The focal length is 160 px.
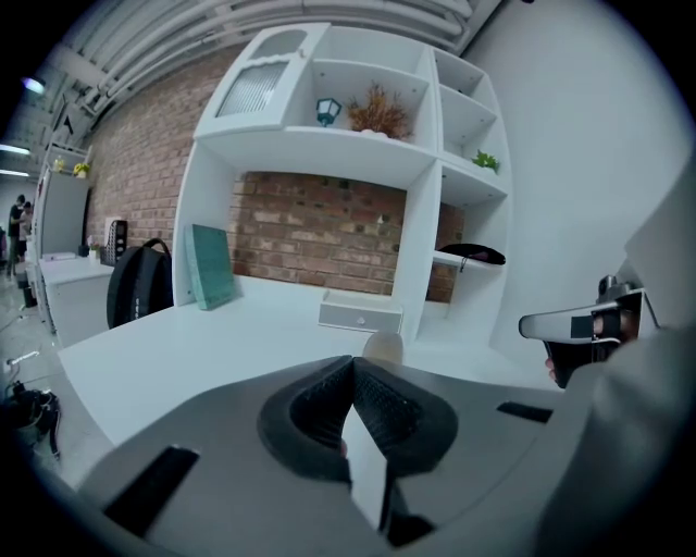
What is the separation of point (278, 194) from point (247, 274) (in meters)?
0.370

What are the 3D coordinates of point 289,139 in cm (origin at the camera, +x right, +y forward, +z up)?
(-16.0, 34.8, 36.5)

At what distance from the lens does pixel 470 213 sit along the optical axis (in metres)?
0.547

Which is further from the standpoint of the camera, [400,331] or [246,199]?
[246,199]

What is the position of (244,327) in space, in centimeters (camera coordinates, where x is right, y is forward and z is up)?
(-26.1, 35.5, -12.7)

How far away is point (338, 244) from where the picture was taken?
0.661 metres

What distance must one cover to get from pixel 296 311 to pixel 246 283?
24.5 cm

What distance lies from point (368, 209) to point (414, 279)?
1.228 ft

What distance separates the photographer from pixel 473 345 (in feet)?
1.366

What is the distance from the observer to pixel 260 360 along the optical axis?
261 mm

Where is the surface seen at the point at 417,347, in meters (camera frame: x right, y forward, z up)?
(0.175, 0.392, -0.186)

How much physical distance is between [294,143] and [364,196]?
0.353 metres

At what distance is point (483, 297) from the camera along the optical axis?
452mm

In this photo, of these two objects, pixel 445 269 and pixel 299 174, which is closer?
pixel 299 174

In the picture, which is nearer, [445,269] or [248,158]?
[248,158]

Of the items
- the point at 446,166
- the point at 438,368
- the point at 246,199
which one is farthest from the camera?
the point at 246,199

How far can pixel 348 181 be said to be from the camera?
62.8cm

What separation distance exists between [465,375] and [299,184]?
0.827 meters

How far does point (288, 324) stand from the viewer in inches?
16.75

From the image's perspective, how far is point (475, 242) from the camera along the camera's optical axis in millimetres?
514

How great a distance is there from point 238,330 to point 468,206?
33.82 inches

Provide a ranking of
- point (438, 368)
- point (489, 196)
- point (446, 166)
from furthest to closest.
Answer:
point (489, 196)
point (446, 166)
point (438, 368)

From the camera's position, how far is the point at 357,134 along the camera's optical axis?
1.052ft
